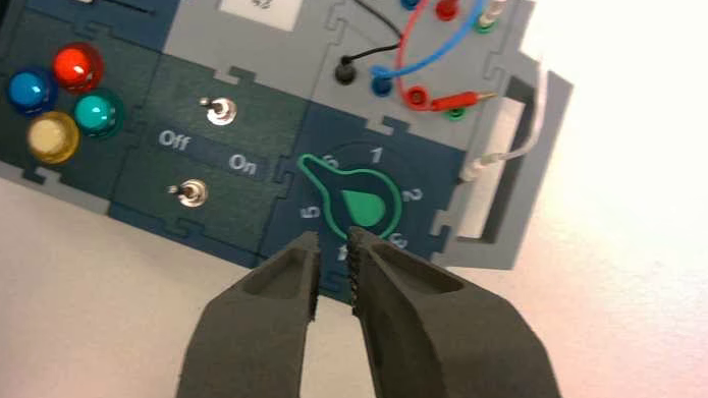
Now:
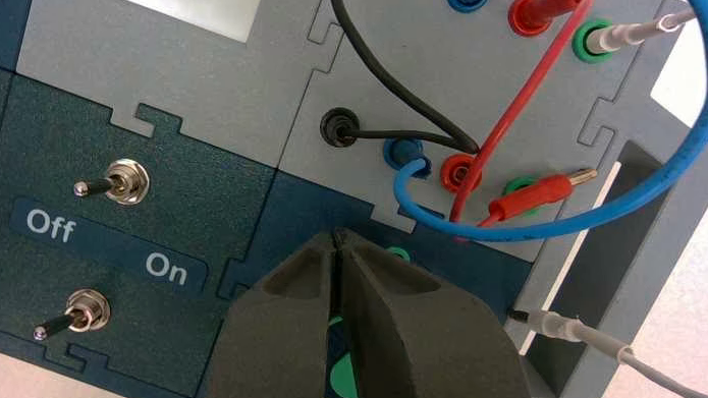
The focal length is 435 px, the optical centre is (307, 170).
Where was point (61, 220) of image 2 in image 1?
[181, 136]
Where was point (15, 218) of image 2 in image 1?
[154, 136]
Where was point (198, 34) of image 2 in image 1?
[265, 28]
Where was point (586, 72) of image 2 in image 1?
[482, 39]
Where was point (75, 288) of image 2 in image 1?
[187, 179]
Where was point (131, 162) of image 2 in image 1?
[225, 99]
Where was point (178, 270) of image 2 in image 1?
[250, 164]
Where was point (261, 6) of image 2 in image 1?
[300, 12]
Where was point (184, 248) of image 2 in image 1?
[254, 151]
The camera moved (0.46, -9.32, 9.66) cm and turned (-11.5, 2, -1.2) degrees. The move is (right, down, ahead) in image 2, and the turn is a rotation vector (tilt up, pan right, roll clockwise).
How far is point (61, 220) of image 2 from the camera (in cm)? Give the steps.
In image 1: (181, 136)
Lens distortion: small
Without the rotation = (181, 136) rotated by (11.5, -2, 1.2) degrees = (161, 42)
Disparity in y = 42 − 220 = -178 px
Pixels from centre = 42 − 170 = -128 px
Depth = (focal length × move down − pixels from centre × move ahead) / disparity = (435 × (-9.32) − (-128) × 9.66) / (-178) = (-4054.2 − (-1236.48)) / (-178) = -2817.72 / (-178) = 15.8 cm
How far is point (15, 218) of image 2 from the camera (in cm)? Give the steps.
In image 1: (154, 136)
Lens distortion: small
Without the rotation = (154, 136) rotated by (11.5, -2, 1.2) degrees = (132, 41)
Disparity in y = 41 − 218 = -177 px
Pixels from centre = 41 − 170 = -129 px
Depth = (focal length × move down − pixels from centre × move ahead) / disparity = (435 × (-9.32) − (-129) × 9.66) / (-177) = (-4054.2 − (-1246.14)) / (-177) = -2808.06 / (-177) = 15.9 cm
